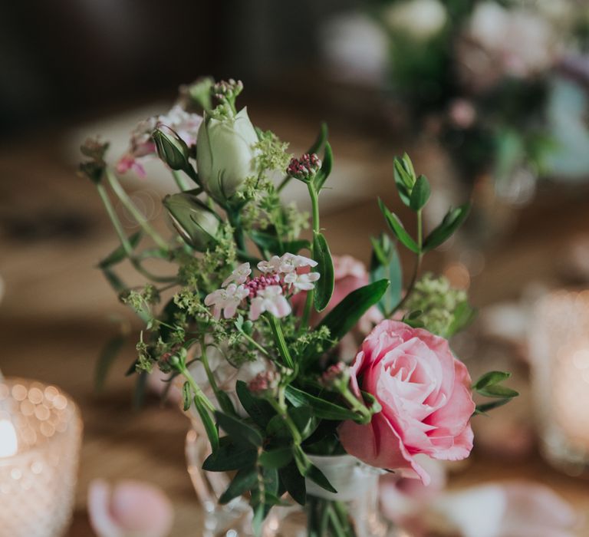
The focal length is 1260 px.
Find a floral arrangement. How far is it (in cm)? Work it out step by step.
Location: (289, 312)
Endpoints: (145, 122), (424, 481)
Size in the image = sqrt((424 - 145)^2 + (481 - 122)^2) = 455 px
Actual size: about 17.1 cm
Depth = focal length * actual size / size in the image = 1260 * 17.1 / 455 = 47.4 cm
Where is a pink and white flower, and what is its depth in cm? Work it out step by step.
Location: (147, 143)
Endpoints: (116, 164), (196, 113)
Size in the image = sqrt((196 - 116)^2 + (164 - 113)^2) = 95 px
Actual size: about 3.8 cm
Depth = focal length * actual size / size in the image = 1260 * 3.8 / 95 = 50.4 cm
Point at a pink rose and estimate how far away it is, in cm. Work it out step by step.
Location: (409, 401)
Endpoints: (403, 323), (417, 476)
Size in the image = sqrt((417 - 403)^2 + (476 - 323)^2) = 154 px
Actual size: about 5.7 cm
Depth = focal length * actual size / size in the image = 1260 * 5.7 / 154 = 46.6 cm
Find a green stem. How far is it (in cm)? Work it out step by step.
Location: (313, 253)
Endpoints: (305, 327), (313, 184)
Size in the image = sqrt((313 - 305)^2 + (327 - 184)^2) = 143 px
Actual size: about 5.4 cm
Depth = focal length * actual size / size in the image = 1260 * 5.4 / 143 = 47.6 cm
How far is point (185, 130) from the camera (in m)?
0.50
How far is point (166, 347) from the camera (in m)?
0.46
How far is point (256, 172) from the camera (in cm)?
47.6
